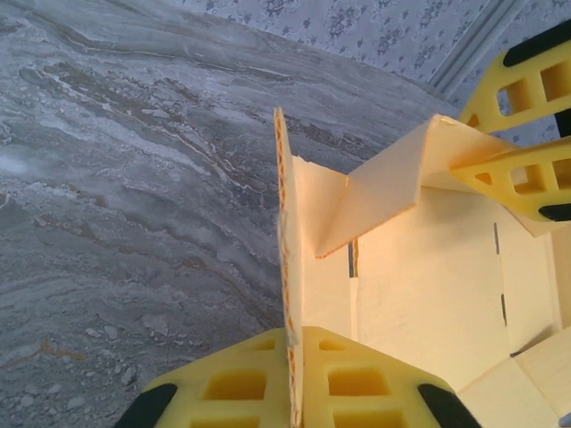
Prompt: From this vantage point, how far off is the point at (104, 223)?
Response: 15.7 centimeters

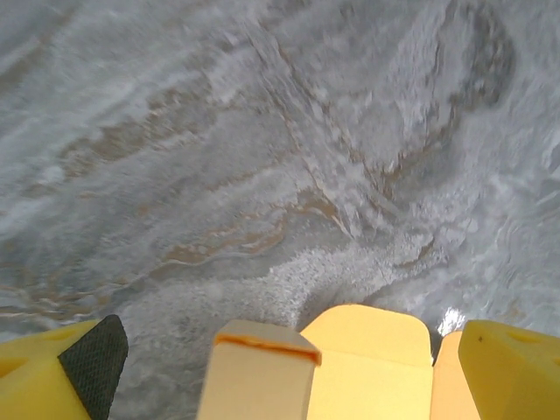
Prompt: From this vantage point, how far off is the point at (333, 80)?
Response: 27.8 centimeters

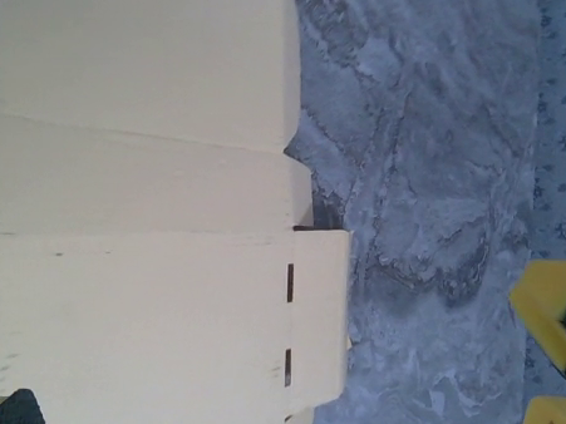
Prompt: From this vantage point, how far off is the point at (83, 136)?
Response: 17.9 centimeters

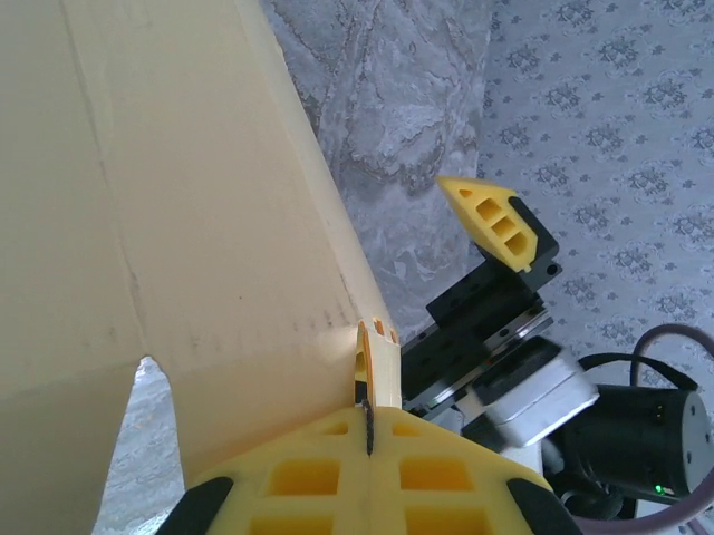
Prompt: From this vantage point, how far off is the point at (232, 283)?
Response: 9.0 centimeters

